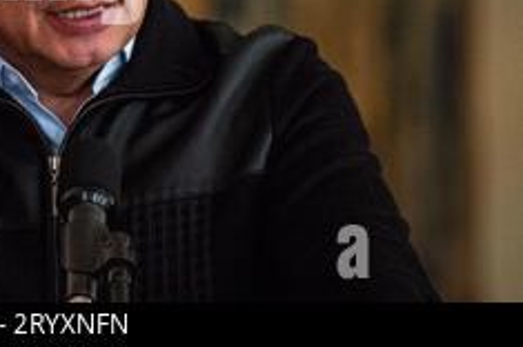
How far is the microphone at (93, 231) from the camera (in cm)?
362.2
